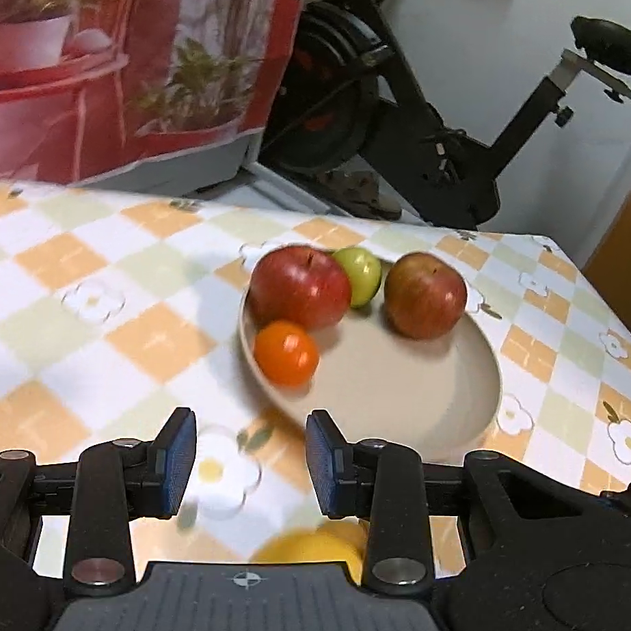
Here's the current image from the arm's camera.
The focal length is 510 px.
[request] If this image were a map with north pointing down, which of the exercise bike seen at [328, 117] or the red apple seen at [298, 284] would lie further north?
a) the exercise bike
b) the red apple
[reply] b
[request] To drag a selection box from the center of the exercise bike seen at [328, 117] to the center of the red apple seen at [298, 284] in top-origin pixel coordinates, would the y displacement be positive or negative?
a) positive
b) negative
[reply] a
[request] Cutting a taut straight cable from the camera to each object, which object, the exercise bike seen at [328, 117] or the red apple seen at [298, 284], gets the longer cable?
a) the red apple
b) the exercise bike
[reply] b
